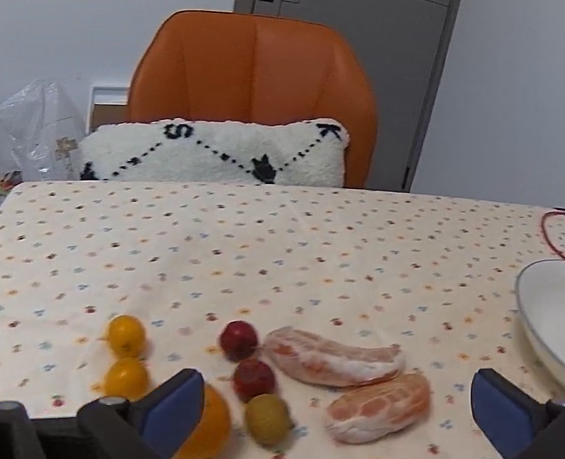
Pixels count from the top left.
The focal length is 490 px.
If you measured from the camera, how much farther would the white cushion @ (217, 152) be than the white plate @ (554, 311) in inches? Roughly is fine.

17

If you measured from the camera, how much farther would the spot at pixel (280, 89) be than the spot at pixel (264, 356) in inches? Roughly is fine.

25

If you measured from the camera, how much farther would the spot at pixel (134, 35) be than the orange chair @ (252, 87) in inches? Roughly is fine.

28

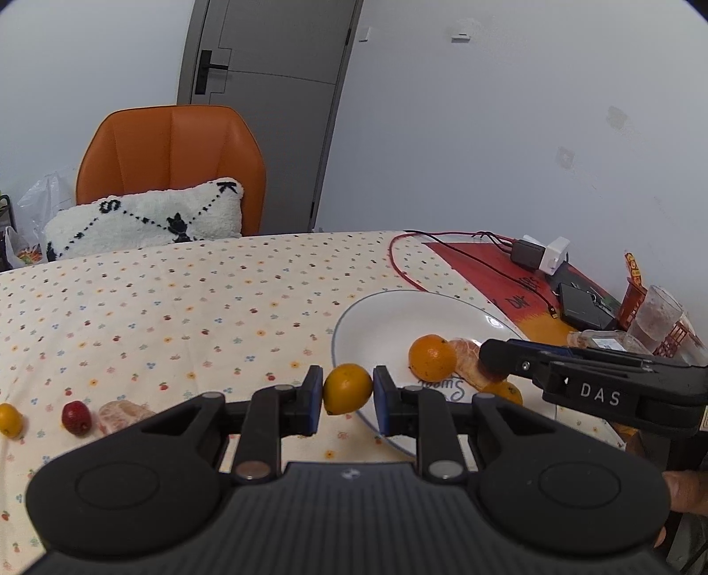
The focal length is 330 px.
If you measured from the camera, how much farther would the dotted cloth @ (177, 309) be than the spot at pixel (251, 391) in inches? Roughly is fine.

2

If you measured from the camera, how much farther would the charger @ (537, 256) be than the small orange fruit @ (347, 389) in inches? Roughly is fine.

17

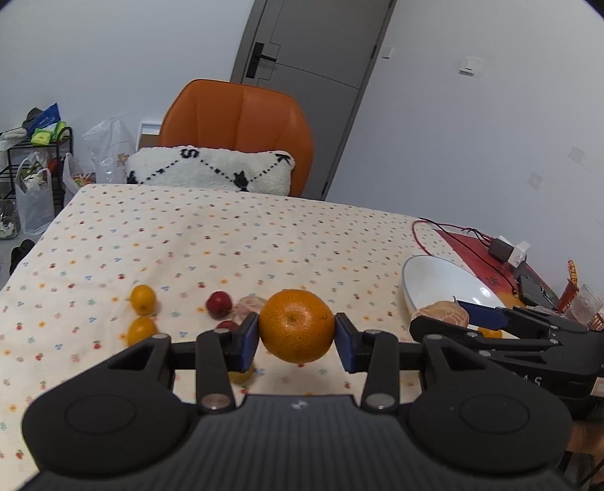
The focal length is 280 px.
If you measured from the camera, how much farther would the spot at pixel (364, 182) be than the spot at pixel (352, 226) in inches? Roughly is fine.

47

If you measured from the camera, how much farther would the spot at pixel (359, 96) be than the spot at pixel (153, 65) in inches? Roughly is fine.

20

